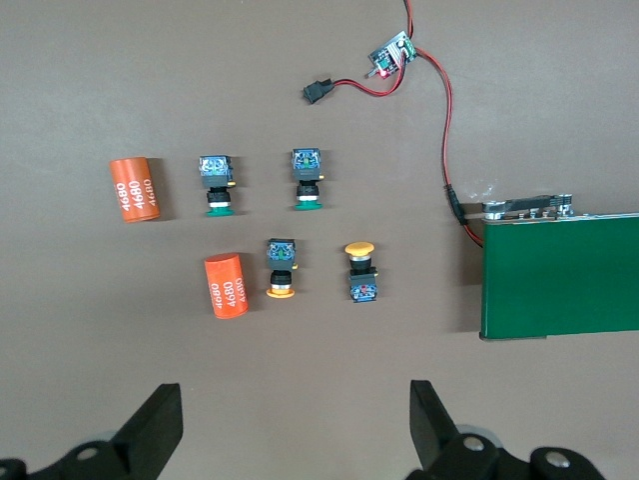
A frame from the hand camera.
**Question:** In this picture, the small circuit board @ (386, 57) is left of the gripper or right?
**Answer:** Right

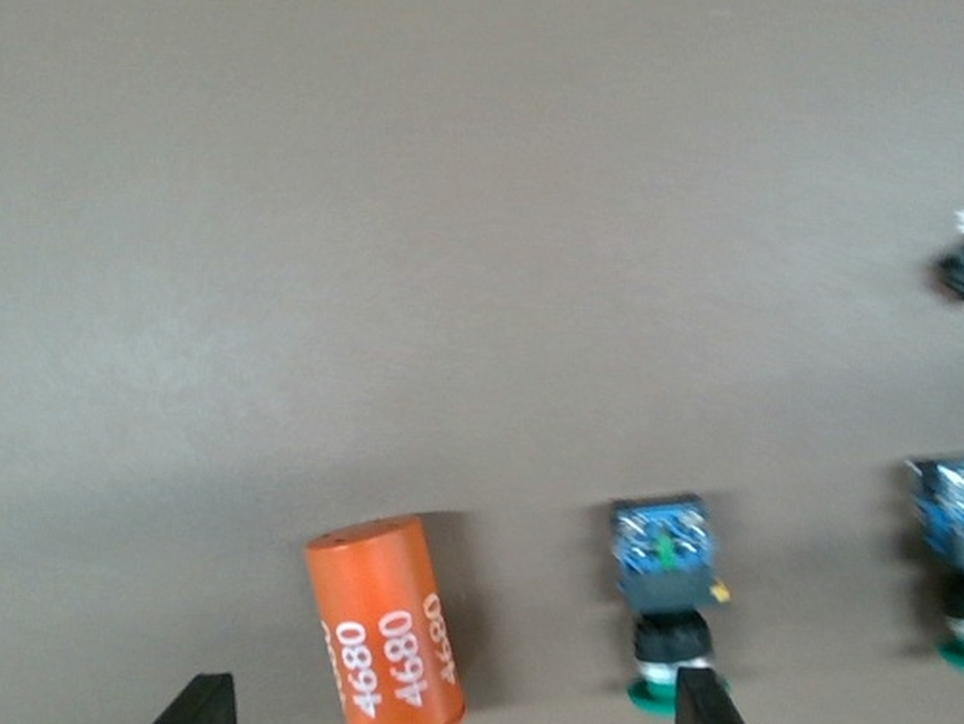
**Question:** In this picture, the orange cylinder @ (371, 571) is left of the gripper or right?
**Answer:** Left

